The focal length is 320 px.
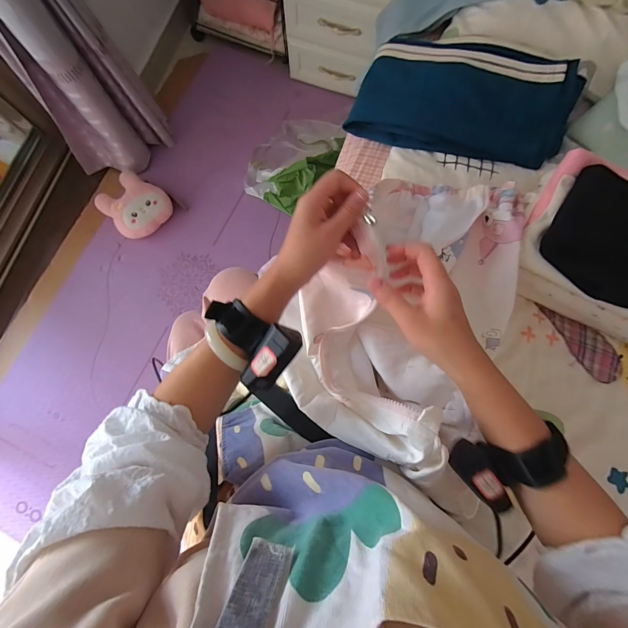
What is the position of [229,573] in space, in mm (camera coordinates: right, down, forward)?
(-48, 150, 183)

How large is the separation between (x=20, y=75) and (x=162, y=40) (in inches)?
21.44

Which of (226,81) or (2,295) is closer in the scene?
(2,295)

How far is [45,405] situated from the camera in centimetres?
98.6

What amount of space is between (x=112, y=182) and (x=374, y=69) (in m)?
0.946

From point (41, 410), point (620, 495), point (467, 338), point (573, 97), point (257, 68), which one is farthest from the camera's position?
point (257, 68)

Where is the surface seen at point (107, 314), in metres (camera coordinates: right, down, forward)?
(-0.679, 0.002, 1.044)

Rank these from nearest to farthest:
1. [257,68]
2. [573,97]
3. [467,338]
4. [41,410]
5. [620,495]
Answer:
[467,338] → [620,495] → [573,97] → [41,410] → [257,68]

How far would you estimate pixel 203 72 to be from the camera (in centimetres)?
125.1

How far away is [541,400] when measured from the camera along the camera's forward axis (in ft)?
1.614

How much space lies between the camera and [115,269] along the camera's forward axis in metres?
1.074

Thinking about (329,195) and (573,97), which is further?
(573,97)

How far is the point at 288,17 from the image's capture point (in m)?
1.016

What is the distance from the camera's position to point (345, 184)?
1.044ft

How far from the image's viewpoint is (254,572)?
18.3 centimetres

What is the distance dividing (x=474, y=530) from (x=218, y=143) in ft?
4.287

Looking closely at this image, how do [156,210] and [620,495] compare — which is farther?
[156,210]

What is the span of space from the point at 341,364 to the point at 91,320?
970mm

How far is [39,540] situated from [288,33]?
1.388 m

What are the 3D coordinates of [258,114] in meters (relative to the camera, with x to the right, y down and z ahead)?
(-0.207, -0.747, 1.187)

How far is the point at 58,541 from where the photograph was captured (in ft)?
0.682

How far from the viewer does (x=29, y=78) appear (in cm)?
83.4

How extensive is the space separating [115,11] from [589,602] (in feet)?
5.164
